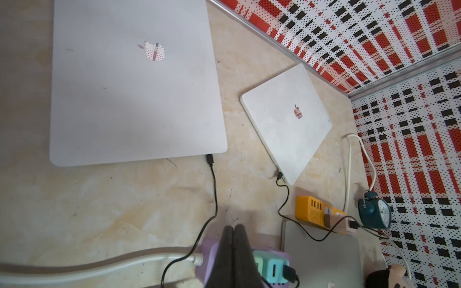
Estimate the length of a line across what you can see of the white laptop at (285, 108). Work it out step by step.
Physical span ≈ 21.1 cm
Opposite edges: (269, 79), (312, 157)
Span in the image = √((312 - 269)² + (157 - 79)²) = 89 px
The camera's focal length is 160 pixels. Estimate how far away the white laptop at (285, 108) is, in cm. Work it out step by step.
Depth = focal length · physical span / span in the image = 160 · 21.1 / 89 = 37.9 cm
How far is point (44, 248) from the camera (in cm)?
15.6
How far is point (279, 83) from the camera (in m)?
0.41
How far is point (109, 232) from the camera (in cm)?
18.4
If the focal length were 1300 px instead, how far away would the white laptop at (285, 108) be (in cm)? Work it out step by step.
Depth = focal length · physical span / span in the image = 1300 · 21.1 / 89 = 308.2 cm
